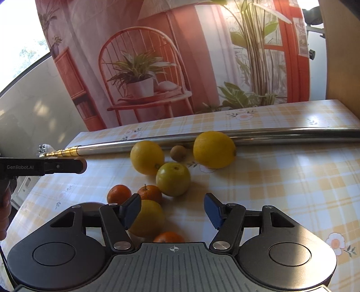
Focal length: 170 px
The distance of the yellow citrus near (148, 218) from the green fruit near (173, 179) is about 6 cm.
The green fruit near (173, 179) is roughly 5 cm across.
